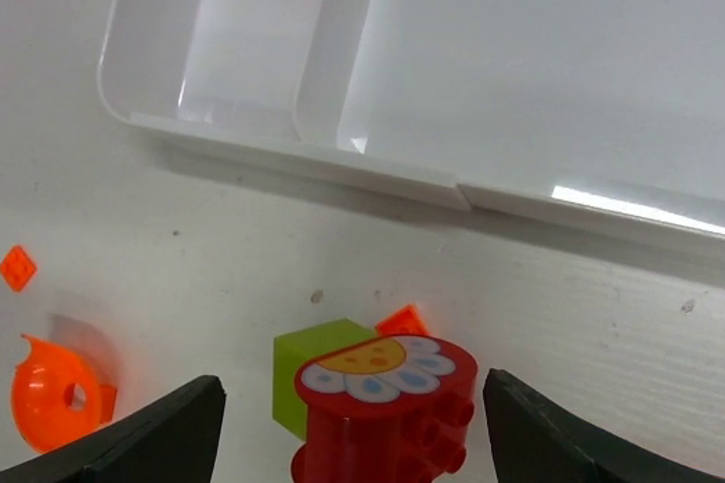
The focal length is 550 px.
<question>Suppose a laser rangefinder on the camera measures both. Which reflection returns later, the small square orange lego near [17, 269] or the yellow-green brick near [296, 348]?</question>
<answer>the small square orange lego</answer>
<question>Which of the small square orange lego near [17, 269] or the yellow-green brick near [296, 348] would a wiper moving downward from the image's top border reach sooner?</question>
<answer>the small square orange lego</answer>
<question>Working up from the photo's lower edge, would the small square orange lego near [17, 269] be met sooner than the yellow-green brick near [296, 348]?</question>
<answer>no</answer>
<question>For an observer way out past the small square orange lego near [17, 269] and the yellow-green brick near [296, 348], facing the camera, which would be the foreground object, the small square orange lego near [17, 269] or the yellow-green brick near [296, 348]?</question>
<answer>the small square orange lego</answer>
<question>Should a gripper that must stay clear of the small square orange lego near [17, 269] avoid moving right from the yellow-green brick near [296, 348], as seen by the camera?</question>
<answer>no</answer>
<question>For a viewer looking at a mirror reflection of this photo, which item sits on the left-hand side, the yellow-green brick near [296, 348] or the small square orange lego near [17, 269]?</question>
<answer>the yellow-green brick</answer>
